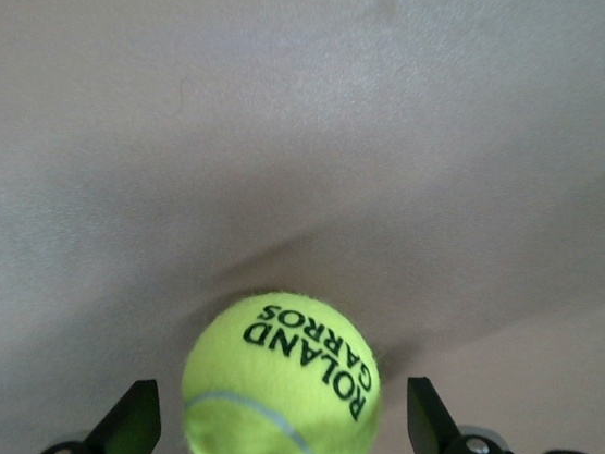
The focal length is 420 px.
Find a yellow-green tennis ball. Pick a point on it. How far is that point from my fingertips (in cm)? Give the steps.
Where the fingertips would meet: at (284, 387), depth ≈ 16.4 cm
Yellow-green tennis ball: at (283, 406), depth ≈ 12.0 cm
Ahead = object depth − fingertip depth = 12.0 − 16.4 = -4.4 cm
Right of the fingertips ≈ 0.3 cm
Down from the fingertips ≈ -1.0 cm
Straight-line distance = √(ahead² + right² + down²) = √((-4.4)² + 0.3² + (-1.0)²) = 4.5 cm
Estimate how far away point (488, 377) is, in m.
0.19
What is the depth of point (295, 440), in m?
0.12
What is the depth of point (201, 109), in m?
0.16
